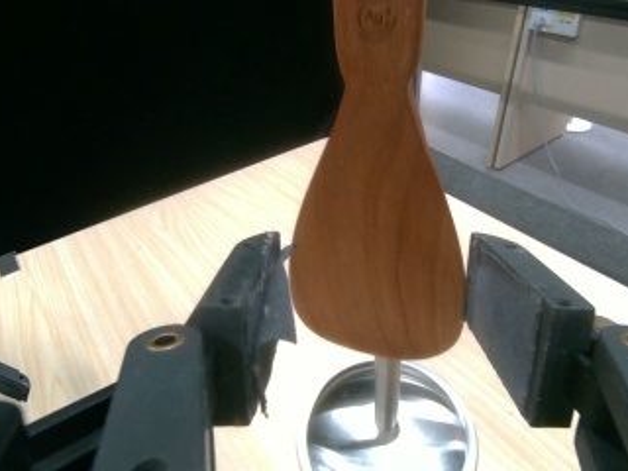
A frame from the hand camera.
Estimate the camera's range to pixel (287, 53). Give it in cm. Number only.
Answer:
159.2
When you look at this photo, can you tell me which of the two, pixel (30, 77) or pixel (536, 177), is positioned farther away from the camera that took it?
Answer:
pixel (536, 177)
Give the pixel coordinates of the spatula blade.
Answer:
(375, 244)
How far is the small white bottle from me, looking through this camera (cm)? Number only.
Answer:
No small white bottle in view
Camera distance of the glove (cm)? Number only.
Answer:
No glove in view
